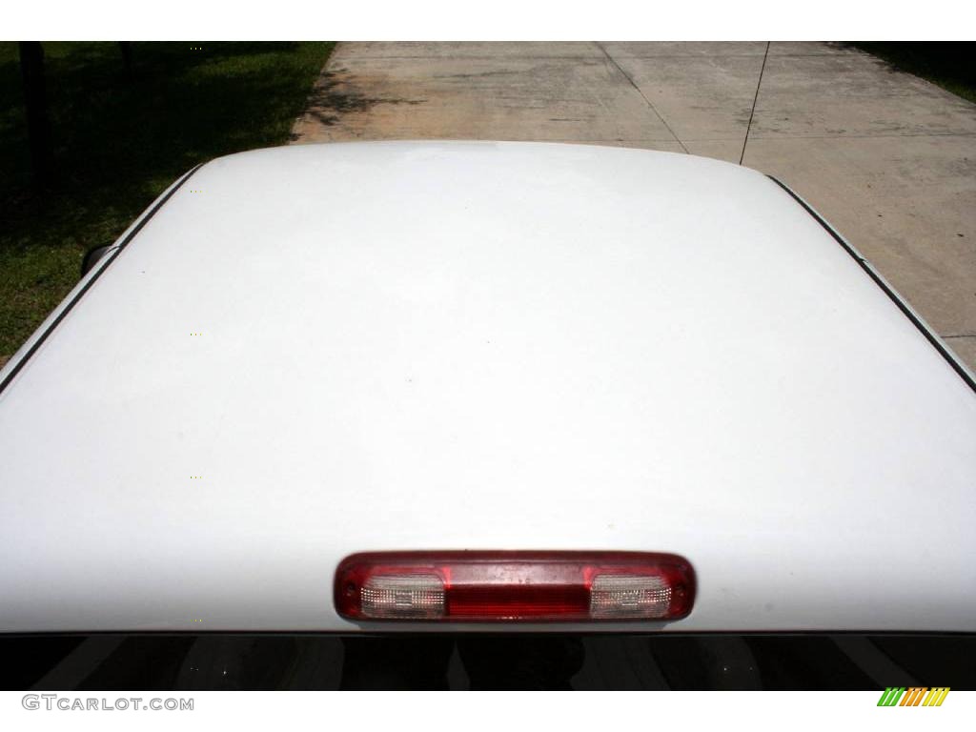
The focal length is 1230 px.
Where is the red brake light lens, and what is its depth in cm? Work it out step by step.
Location: (514, 586)
Edge pixels: (335, 586), (692, 586)
Size in pixels = 692 - 335 = 357 px
Actual size ~ 43.7 cm
Distance from the camera = focal length * actual size / size in pixels = 1230 * 43.7 / 357 = 150.6 cm
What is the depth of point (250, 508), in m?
1.569
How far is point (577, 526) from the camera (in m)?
1.539
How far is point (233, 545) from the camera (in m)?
1.538
